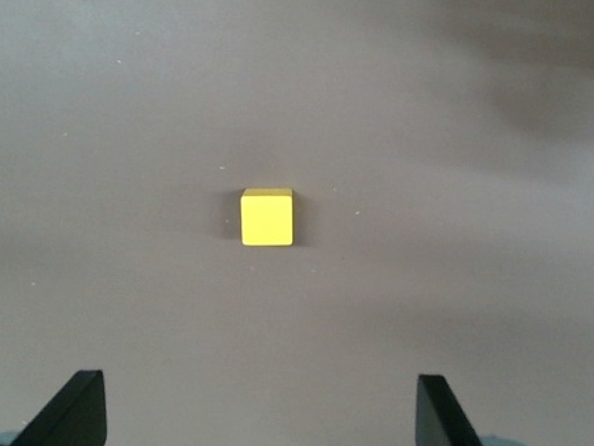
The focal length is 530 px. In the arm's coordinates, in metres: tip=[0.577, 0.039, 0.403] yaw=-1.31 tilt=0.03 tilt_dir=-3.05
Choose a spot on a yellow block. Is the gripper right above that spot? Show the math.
Yellow block: pixel (265, 206)
Where the gripper would land: (287, 204)
Offset right in the image ~ -0.022 m
Offset up in the image ~ -0.002 m
Image right, in the arm's axes = (cos(yaw), sin(yaw)) = (cos(-1.31), sin(-1.31)) = (0.258, -0.966)
Image up, in the arm's axes = (-sin(yaw), cos(yaw)) = (0.966, 0.258)
Move = offset right * image right + offset up * image up = -0.022 * (0.258, -0.966) + (-0.002) * (0.966, 0.258) = (-0.008, 0.021) m
New position = tip + move = (0.577, 0.039) + (-0.008, 0.021) = (0.569, 0.060) m
Distance to move = sqrt((-0.008)**2 + 0.021**2) = 0.022 m
Lined up (within 0.02 m)? 0.022 >= 0.02, so no
